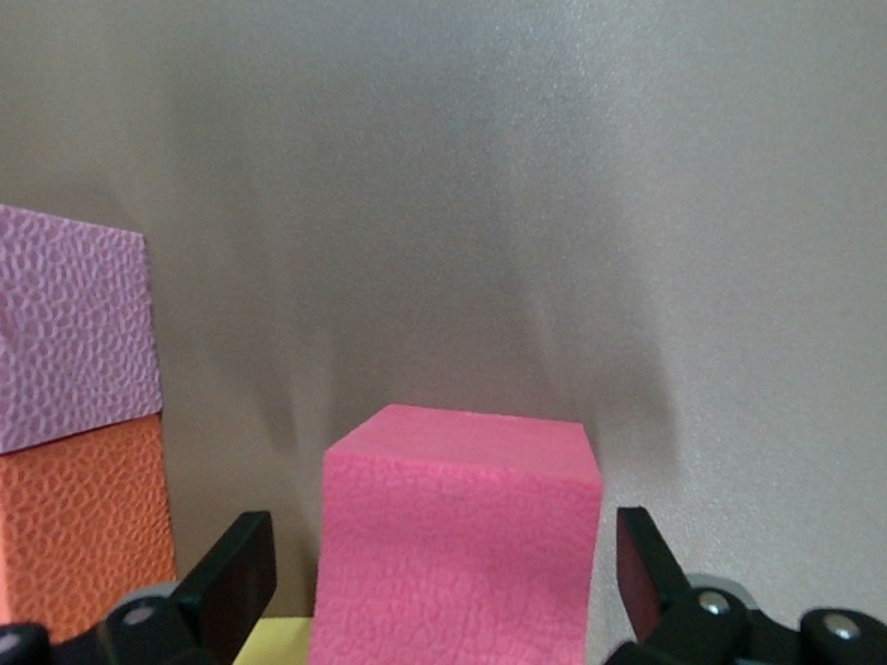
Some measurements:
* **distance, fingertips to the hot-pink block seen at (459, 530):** 4 centimeters
